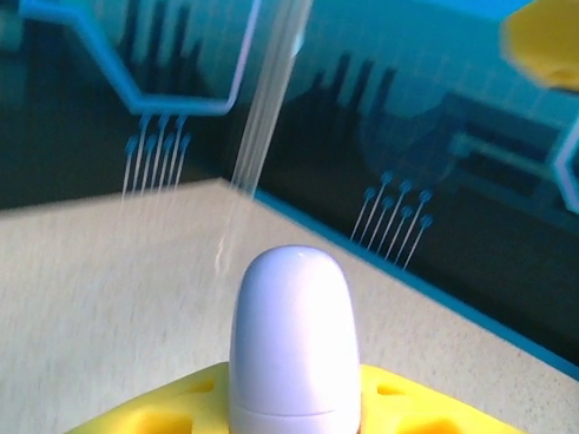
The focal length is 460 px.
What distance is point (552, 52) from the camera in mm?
169

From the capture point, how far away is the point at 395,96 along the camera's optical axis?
2.492 feet

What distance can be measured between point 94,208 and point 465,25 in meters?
0.607

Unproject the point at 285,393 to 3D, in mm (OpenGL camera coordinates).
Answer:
(0, -24, -63)

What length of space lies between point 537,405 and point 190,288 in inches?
17.21

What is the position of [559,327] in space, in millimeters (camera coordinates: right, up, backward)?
(403, -164, -676)

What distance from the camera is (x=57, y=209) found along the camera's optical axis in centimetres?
62.6

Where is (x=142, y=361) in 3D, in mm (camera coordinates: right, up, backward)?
(-137, -134, -422)

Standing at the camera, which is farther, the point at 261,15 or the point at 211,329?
the point at 261,15

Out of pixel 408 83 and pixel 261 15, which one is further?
pixel 261 15

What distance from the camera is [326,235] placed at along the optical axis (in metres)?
0.846

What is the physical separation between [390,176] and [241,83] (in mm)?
314

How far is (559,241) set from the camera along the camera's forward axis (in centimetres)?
66.0

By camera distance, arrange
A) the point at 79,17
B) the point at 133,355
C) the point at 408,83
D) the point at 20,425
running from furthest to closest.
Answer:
the point at 408,83
the point at 79,17
the point at 133,355
the point at 20,425

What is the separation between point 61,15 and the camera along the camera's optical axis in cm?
52.8

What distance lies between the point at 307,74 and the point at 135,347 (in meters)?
0.587

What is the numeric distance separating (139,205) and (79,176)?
0.100 metres

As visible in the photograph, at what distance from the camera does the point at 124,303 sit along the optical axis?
488mm

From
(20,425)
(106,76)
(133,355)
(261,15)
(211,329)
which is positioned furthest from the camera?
(261,15)

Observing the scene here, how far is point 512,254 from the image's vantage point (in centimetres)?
69.8

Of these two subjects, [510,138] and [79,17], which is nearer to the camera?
[79,17]

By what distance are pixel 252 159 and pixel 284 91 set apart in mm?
146

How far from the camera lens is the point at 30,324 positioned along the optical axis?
16.56 inches
